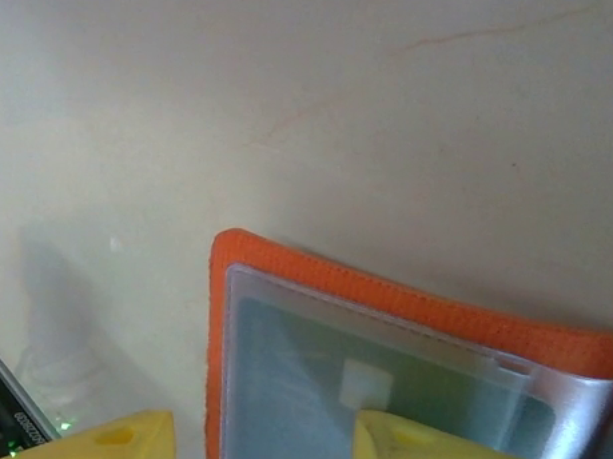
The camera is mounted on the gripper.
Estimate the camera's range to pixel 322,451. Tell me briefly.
Approximately 113 mm.
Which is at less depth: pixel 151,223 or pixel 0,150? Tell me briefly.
I'd say pixel 151,223.
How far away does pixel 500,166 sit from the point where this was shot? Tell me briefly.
85 mm.
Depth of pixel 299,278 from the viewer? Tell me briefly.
110 mm from the camera.
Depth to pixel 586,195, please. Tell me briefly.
It's about 78 mm away.
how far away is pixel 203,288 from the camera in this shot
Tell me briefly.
149 mm, roughly.
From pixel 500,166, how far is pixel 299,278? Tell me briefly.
It's about 45 mm.
